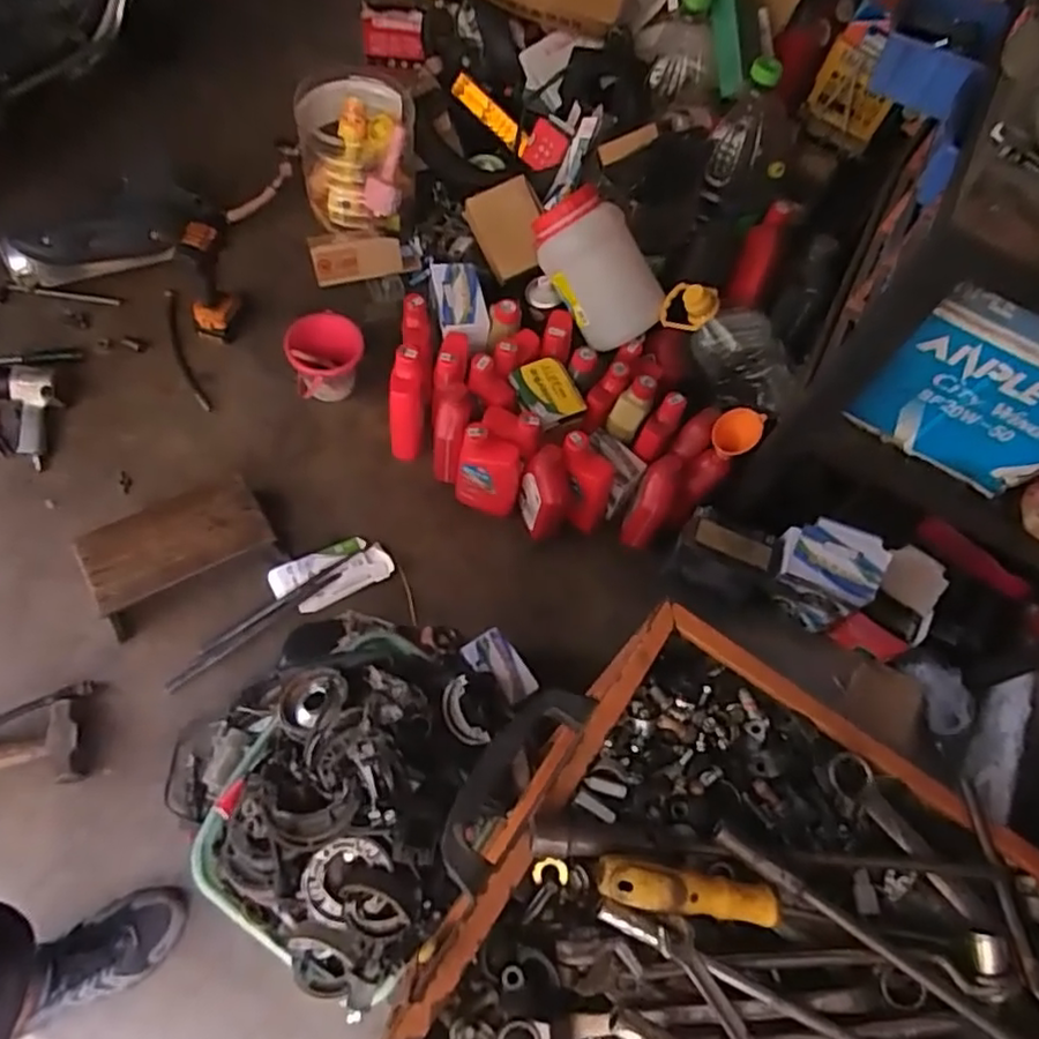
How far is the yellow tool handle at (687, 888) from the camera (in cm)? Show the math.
Opposite edges: (595, 875), (781, 912)
Real size: about 11.5 cm
Apparent size = sqrt((781 - 595)^2 + (912 - 875)^2) = 190 px
Focal length: about 720 px
Depth = focal length * real size / apparent size = 720 * 11.5 / 190 = 43.6 cm
